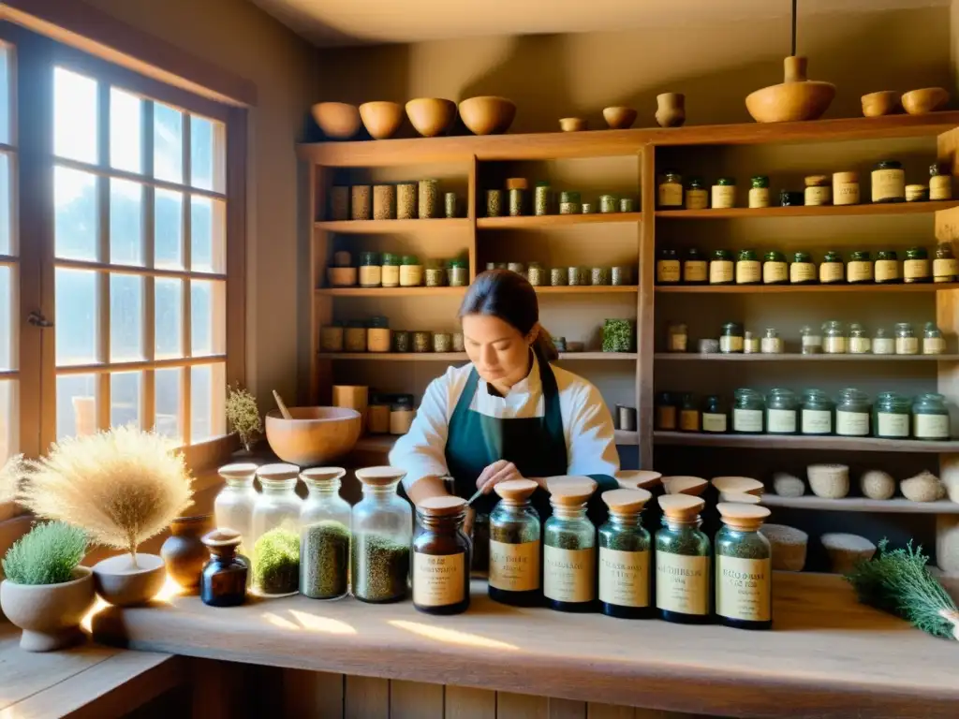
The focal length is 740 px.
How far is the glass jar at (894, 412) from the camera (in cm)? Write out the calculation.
Edge pixels: (891, 392), (891, 438)
Real span: about 17.1 cm
Span in pixels = 438 - 392 = 46 px
Depth = focal length * real span / span in pixels = 740 * 17.1 / 46 = 275.1 cm
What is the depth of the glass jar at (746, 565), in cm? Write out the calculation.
Edge pixels: (743, 503), (742, 628)
Real span: about 18.3 cm
Span in pixels = sqrt((743 - 742)^2 + (628 - 503)^2) = 125 px
Depth = focal length * real span / span in pixels = 740 * 18.3 / 125 = 108.3 cm
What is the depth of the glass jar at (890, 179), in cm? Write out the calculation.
Edge pixels: (888, 160), (888, 202)
Real span: about 15.4 cm
Span in pixels = 202 - 160 = 42 px
Depth = focal length * real span / span in pixels = 740 * 15.4 / 42 = 271.3 cm
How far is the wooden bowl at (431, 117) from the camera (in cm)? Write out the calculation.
Edge pixels: (405, 110), (457, 110)
Real span: about 20.2 cm
Span in pixels = 457 - 405 = 52 px
Depth = focal length * real span / span in pixels = 740 * 20.2 / 52 = 287.5 cm
